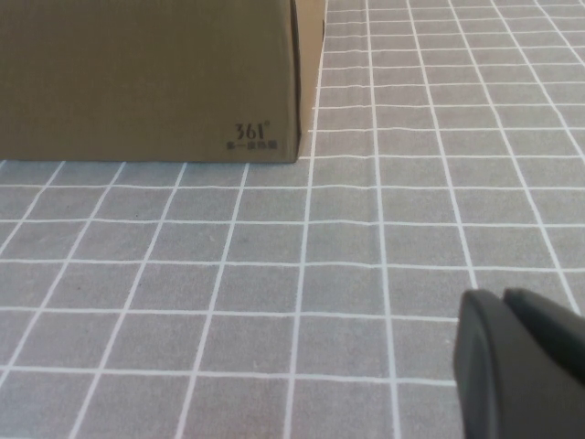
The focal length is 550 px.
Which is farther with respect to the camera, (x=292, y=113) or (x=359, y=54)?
(x=359, y=54)

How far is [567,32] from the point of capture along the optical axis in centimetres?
55.9

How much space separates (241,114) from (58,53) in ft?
0.416

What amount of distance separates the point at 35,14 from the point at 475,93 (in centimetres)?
34.6

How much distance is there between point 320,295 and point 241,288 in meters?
0.045

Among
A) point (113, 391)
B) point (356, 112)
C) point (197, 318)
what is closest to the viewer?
point (113, 391)

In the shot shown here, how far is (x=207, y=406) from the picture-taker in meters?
0.257

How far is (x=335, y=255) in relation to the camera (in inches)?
13.02

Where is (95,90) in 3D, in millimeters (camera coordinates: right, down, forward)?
(-132, -94, 385)

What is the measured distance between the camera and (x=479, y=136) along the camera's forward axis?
42.4 cm

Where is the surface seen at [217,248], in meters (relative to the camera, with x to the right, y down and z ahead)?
(-0.042, 0.014, 0.342)

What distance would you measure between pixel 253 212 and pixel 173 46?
11.9 centimetres

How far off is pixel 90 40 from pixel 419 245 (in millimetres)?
248

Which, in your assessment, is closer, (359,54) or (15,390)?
(15,390)

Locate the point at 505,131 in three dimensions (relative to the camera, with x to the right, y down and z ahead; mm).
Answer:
(170, -73, 427)

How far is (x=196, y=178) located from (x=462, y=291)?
203 mm

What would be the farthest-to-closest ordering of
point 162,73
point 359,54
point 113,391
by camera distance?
point 359,54
point 162,73
point 113,391

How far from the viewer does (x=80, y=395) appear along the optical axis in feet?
0.873

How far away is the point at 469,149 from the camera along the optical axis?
411 millimetres

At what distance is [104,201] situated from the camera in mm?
387

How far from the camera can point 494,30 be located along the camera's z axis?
574mm

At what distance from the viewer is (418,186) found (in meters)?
0.380
